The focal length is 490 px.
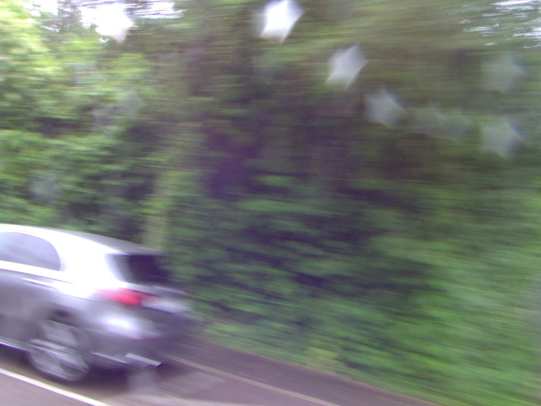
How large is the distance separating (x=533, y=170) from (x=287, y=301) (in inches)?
173

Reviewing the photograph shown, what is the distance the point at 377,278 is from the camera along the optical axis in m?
7.74

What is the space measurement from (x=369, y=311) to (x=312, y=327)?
48.9 inches

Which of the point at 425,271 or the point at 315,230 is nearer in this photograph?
the point at 425,271

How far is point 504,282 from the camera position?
9.74m

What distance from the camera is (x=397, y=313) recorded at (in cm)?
755

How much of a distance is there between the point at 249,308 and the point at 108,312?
151 inches

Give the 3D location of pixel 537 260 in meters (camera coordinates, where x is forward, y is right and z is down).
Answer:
(11.33, 5.76, 1.23)

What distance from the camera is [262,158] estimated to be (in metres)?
9.68

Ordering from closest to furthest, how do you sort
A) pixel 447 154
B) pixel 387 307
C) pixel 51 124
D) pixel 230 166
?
pixel 447 154 → pixel 387 307 → pixel 230 166 → pixel 51 124

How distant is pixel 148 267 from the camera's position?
4942 mm

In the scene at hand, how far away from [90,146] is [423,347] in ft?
22.6

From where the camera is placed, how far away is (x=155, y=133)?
9682 millimetres

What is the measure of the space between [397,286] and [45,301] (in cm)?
522

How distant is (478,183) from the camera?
727cm

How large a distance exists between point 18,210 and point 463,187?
8353 millimetres

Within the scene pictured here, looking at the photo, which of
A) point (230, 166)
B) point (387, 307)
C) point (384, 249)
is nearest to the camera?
point (384, 249)

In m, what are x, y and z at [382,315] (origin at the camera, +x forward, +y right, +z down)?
(7.21, 1.60, 1.57)

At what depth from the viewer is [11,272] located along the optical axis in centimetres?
484

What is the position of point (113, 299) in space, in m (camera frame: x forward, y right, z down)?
(4.49, -1.50, 0.88)

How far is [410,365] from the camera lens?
689 centimetres

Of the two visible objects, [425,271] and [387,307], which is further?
[387,307]

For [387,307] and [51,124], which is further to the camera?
[51,124]
